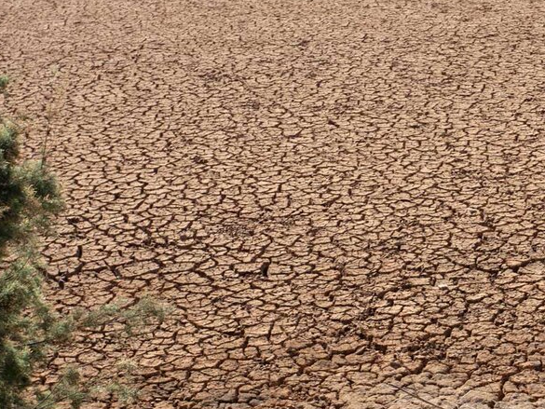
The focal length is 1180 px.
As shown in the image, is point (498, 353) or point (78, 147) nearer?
point (498, 353)

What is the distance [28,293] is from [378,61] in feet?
16.2

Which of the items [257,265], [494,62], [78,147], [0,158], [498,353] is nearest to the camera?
[0,158]

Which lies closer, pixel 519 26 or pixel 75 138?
pixel 75 138

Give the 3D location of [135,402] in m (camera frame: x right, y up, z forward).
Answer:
(-0.46, -0.68, 4.19)

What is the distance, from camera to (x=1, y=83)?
395 centimetres

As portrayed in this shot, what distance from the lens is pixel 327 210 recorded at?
221 inches

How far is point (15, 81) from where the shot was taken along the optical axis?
8059 millimetres

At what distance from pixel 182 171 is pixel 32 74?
245cm

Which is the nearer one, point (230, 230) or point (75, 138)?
point (230, 230)

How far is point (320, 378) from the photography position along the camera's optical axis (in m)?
4.21

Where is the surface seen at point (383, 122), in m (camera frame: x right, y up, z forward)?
(0.64, 0.47, 6.76)

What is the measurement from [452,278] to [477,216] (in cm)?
63

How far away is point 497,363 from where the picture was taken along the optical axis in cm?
419

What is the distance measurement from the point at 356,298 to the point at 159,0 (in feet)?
20.6

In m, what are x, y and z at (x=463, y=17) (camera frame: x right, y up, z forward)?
(1.50, 1.48, 9.17)

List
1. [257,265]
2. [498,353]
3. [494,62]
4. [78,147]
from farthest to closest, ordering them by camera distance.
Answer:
[494,62] → [78,147] → [257,265] → [498,353]

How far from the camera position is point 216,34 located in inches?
358

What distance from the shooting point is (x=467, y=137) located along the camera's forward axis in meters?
6.42

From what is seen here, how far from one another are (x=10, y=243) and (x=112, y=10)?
690 centimetres

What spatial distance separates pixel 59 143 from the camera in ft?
22.0

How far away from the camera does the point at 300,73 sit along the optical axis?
7.85 metres

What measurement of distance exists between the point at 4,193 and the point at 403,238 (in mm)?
2245
